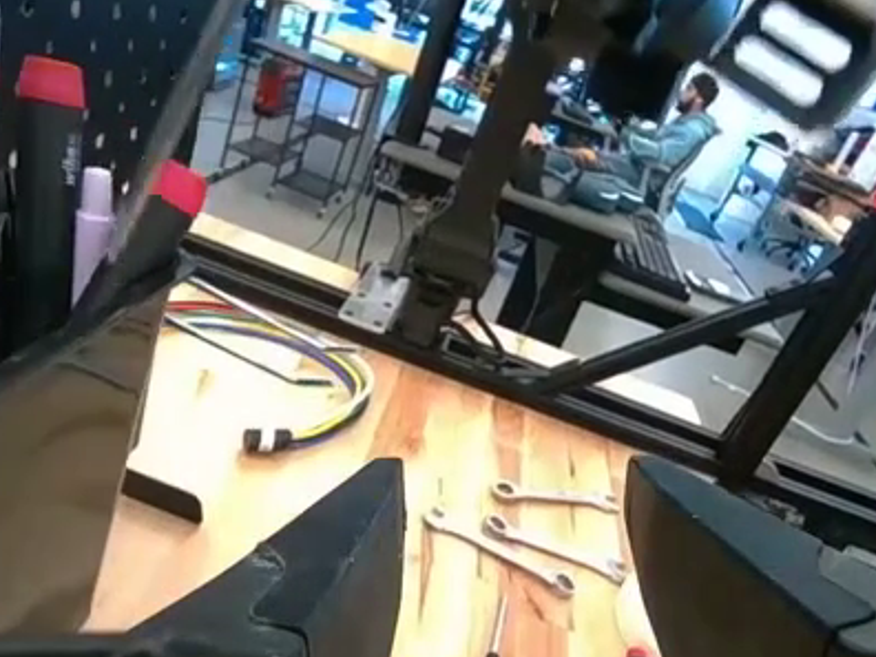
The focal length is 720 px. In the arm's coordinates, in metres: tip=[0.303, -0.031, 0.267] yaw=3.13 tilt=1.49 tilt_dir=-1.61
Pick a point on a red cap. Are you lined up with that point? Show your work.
Red cap: pixel (49, 82)
Spot straight below the gripper: below the image
Offset right in the image ~ -0.117 m
Offset up in the image ~ 0.090 m
Image right, in the arm's axes = (cos(yaw), sin(yaw)) = (cos(3.13), sin(3.13)) = (-1.000, 0.012)
Image up, in the arm's axes = (-sin(yaw), cos(yaw)) = (-0.012, -1.000)
Move = offset right * image right + offset up * image up = -0.117 * (-1.000, 0.012) + 0.090 * (-0.012, -1.000) = (0.116, -0.091) m
Goal = tip + move = (0.303, -0.031) + (0.116, -0.091) = (0.419, -0.122) m
Distance to move = sqrt(0.116**2 + (-0.091)**2) = 0.147 m
Lined up (within 0.02 m)? 0.147 >= 0.02, so no
